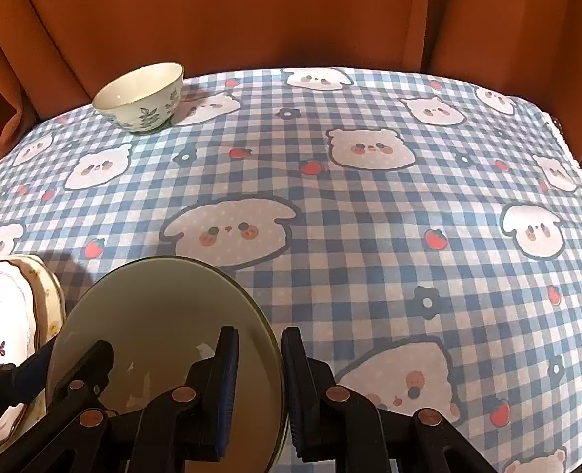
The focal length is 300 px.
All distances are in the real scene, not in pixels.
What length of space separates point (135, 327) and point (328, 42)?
47.4 centimetres

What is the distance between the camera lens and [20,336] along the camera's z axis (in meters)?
0.162

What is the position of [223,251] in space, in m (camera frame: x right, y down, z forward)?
(-0.056, 0.012, 0.246)

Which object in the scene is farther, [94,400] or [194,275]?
[194,275]

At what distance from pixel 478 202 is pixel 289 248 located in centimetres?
21.6

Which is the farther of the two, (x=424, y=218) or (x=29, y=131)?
(x=29, y=131)

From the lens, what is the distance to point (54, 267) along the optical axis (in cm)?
23.4

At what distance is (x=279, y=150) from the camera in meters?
0.323

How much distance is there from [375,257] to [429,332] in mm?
76

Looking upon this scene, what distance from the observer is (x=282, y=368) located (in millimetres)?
94

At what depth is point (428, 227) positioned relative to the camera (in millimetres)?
262

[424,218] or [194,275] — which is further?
[424,218]

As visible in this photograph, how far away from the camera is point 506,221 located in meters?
0.269

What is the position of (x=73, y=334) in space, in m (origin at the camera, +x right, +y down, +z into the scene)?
(-0.106, 0.047, 0.114)

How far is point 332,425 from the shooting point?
0.219 feet

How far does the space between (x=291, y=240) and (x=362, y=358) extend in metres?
0.112

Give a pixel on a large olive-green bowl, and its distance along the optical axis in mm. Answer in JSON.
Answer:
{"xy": [158, 312], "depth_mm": 123}

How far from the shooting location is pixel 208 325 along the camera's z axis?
0.118 metres
